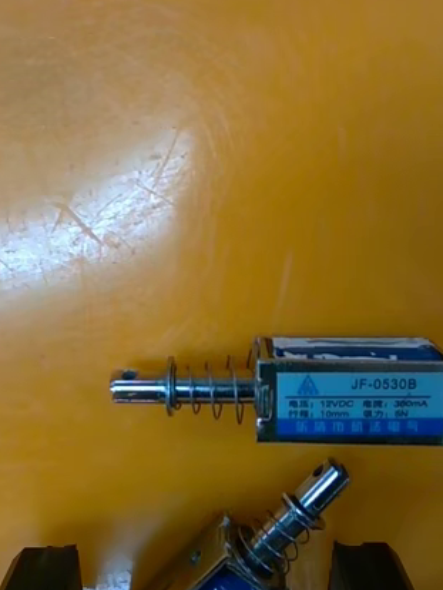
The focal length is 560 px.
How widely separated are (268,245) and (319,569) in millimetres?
62

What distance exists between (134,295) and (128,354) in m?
0.011

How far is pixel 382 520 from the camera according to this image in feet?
0.341

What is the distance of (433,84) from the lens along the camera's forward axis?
0.091 meters

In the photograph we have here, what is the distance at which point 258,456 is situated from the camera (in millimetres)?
102

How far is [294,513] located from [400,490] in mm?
21

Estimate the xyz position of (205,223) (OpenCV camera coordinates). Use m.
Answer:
(-0.003, -0.012, 0.095)

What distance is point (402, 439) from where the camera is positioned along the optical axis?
0.085m

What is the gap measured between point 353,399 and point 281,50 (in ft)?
0.185

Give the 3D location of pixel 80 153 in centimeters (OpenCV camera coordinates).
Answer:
(-2.4, -2.4, 9.4)

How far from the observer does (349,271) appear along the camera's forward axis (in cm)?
9.6

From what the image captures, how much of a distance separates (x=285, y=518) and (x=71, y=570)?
38 mm

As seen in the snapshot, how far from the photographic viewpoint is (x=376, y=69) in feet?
0.299

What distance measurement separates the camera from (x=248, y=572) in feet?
0.307

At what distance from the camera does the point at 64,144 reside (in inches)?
3.69

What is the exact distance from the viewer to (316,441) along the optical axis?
85mm

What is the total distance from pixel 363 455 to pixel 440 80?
0.065 metres

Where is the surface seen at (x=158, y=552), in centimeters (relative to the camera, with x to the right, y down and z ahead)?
(-1.2, 4.9, 10.5)
